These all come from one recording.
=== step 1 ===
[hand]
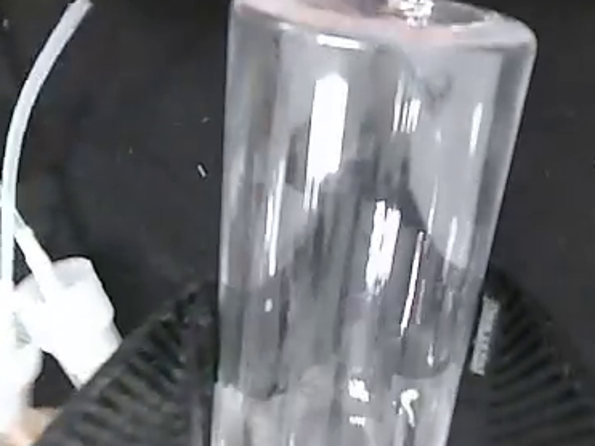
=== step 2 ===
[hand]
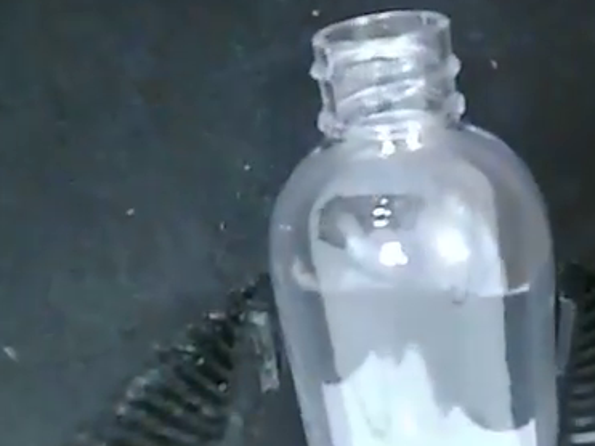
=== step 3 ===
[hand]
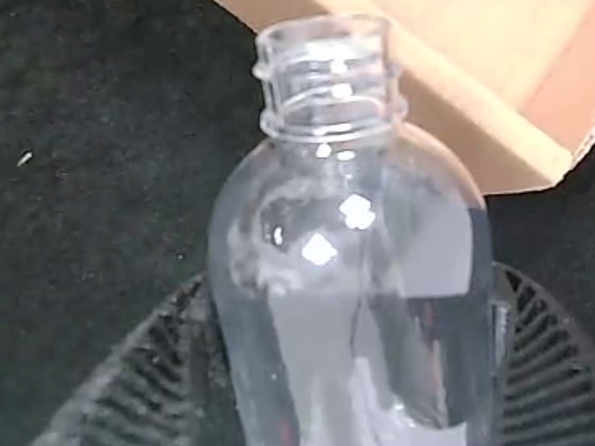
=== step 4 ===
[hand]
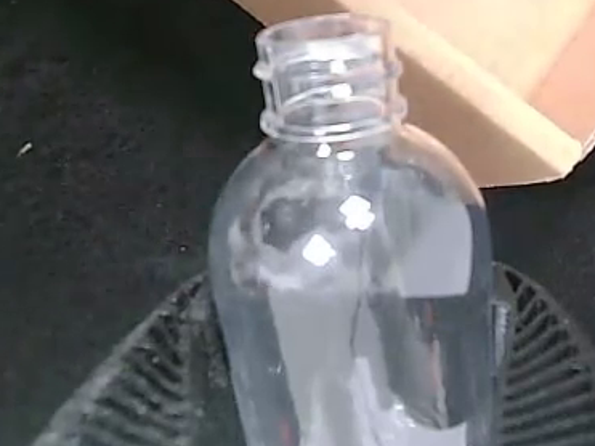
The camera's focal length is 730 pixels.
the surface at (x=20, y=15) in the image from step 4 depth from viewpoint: 181 millimeters.
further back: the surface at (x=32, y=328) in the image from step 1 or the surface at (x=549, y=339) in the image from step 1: The surface at (x=32, y=328) in the image from step 1.
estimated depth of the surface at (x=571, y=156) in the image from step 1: 181 millimeters.
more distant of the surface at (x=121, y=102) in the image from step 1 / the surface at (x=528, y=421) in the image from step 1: The surface at (x=121, y=102) in the image from step 1.
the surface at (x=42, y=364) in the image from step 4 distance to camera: 180 millimeters.
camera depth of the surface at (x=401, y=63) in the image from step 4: 139 millimeters.
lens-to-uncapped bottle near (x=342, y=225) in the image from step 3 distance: 104 millimeters.
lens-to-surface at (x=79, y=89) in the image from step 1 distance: 193 millimeters.
